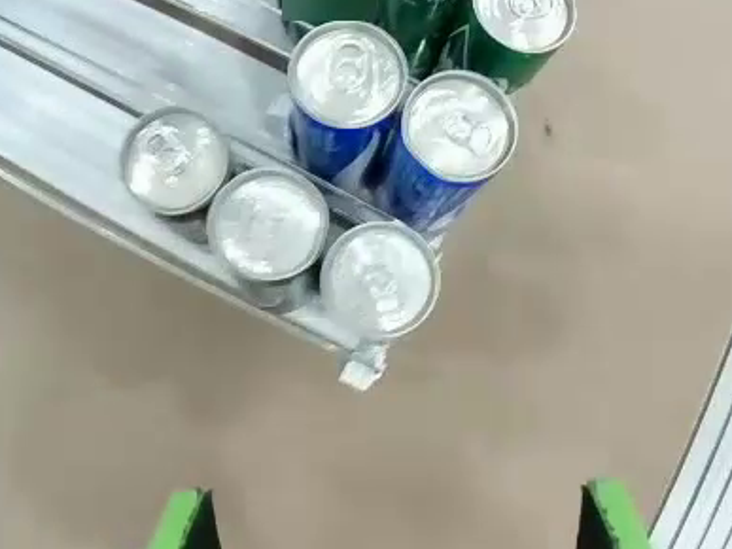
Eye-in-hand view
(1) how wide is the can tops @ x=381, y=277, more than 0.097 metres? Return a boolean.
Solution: false
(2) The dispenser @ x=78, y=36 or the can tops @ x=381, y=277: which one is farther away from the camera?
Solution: the dispenser
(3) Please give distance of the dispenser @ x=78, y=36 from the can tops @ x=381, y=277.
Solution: 28.7 centimetres
